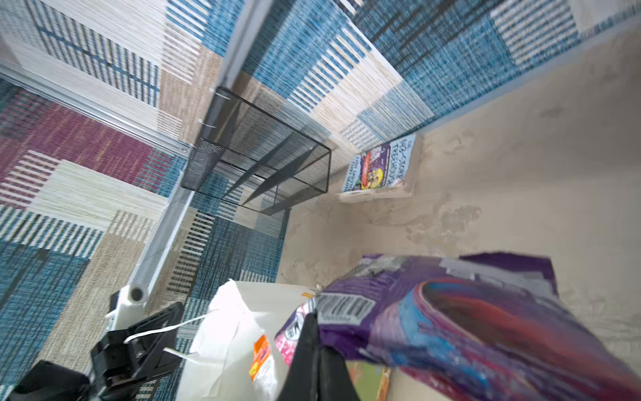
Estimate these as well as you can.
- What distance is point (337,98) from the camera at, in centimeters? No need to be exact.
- Maybe 50 centimeters.
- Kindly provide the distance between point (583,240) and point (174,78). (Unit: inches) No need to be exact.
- Somewhere around 29 inches.
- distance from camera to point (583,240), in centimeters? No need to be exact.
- 25 centimeters, roughly.
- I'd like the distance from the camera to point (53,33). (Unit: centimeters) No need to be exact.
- 45 centimeters from the camera.
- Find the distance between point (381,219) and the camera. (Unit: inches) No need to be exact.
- I'd estimate 19 inches.
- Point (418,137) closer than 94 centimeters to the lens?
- yep
